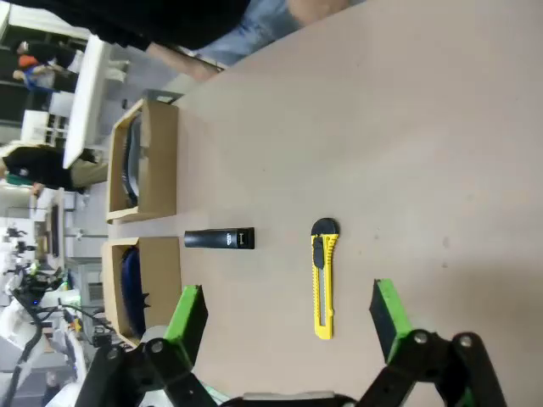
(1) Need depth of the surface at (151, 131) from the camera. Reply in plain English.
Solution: The estimated depth of the surface at (151, 131) from the camera is 0.568 meters.
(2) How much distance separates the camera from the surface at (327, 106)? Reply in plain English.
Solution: In this image, the depth of the surface at (327, 106) is roughly 0.367 meters.
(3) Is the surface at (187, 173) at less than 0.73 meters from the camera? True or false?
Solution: True
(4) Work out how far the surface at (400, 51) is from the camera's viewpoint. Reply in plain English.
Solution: In camera coordinates, the surface at (400, 51) has a depth of 0.298 meters.
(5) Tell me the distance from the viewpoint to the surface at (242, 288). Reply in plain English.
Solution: The surface at (242, 288) lies at roughly 0.458 meters from the camera.
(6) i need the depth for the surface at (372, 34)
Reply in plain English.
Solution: By my estimate, the surface at (372, 34) is 0.321 meters from the camera.
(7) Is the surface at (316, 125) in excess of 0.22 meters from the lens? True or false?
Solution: True
